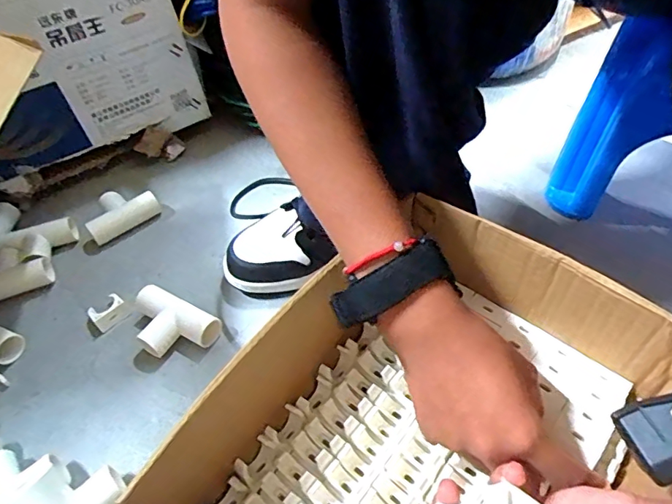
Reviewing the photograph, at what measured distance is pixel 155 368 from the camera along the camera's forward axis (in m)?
0.440

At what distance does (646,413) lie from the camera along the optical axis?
20.9 cm

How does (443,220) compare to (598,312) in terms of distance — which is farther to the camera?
(443,220)

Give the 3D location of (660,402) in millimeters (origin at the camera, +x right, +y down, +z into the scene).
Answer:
(142, 66, 208)

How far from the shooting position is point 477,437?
0.894 feet

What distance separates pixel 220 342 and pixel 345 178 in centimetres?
23.8

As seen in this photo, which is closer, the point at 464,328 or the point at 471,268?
the point at 464,328

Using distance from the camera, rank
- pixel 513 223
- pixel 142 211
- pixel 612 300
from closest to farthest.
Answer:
pixel 612 300 → pixel 513 223 → pixel 142 211

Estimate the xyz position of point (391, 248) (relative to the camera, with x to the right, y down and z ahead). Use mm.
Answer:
(32, -2, 275)

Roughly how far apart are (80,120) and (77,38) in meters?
0.092

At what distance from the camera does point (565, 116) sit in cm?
61.4

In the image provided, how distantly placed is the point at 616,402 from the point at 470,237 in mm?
155

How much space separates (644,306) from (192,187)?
1.623 ft

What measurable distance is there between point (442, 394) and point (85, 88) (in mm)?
527

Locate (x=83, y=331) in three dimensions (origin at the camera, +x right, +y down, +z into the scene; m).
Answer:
(-0.252, 0.080, 0.477)

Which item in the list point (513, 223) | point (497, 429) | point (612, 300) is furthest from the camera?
point (513, 223)

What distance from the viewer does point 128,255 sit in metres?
0.534

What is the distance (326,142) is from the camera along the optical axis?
284mm

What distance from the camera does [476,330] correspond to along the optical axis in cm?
27.9

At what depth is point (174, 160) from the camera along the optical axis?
25.47 inches

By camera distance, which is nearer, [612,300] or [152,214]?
[612,300]

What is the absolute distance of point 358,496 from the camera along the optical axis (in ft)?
1.122

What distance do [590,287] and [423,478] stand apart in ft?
0.591
